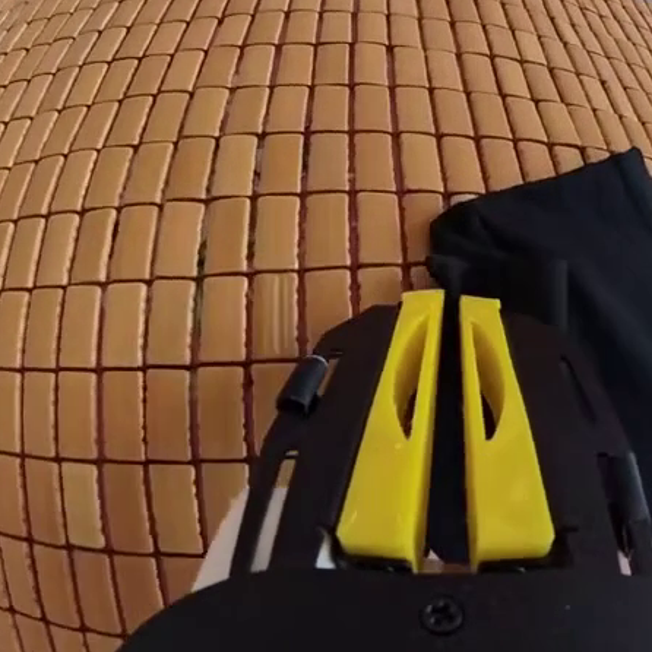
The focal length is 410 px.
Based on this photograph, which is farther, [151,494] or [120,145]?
[120,145]

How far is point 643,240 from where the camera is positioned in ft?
0.625

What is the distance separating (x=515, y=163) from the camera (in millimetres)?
211

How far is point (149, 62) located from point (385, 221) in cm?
20.5

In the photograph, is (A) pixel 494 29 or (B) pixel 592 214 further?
(A) pixel 494 29

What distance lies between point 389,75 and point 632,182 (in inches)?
6.80

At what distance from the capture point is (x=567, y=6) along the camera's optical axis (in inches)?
10.50

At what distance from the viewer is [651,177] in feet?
0.650

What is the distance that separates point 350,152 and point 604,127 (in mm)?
185

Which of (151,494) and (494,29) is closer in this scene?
(151,494)

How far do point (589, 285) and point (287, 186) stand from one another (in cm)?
16.9

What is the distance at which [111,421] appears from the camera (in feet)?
0.606

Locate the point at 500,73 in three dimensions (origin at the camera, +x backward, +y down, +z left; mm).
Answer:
(-233, -177, -111)

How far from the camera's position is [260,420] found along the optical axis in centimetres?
18.2

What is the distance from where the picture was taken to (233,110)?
0.227 meters

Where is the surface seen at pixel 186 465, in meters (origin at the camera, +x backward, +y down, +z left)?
(-0.179, 0.061, 0.064)

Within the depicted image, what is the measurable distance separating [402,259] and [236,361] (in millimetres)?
92

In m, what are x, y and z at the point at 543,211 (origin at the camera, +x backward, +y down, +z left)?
(-0.197, -0.064, -0.117)

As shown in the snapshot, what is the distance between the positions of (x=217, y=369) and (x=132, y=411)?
4.6 cm

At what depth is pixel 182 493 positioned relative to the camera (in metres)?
0.176

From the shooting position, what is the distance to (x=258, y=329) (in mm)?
192
